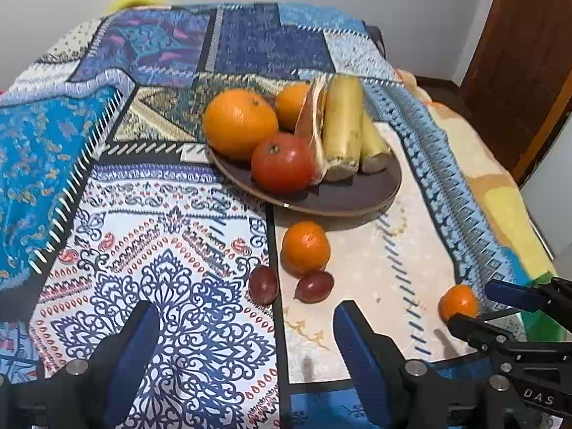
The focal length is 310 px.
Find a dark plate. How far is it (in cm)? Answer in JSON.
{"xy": [353, 199], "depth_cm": 26.1}
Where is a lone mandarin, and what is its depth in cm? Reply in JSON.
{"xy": [457, 302], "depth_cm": 19.2}
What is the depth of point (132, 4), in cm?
97.5
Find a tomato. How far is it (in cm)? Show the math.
Position in the image: (281, 163)
Endpoints: (250, 169), (314, 158)
Apparent size = √((314 - 250)² + (169 - 158)²) = 65 px
Actual size ≈ 5.0 cm
Depth = focal length · actual size / apparent size = 310 · 5.0 / 65 = 23.8 cm
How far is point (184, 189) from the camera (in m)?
0.261
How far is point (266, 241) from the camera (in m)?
0.241
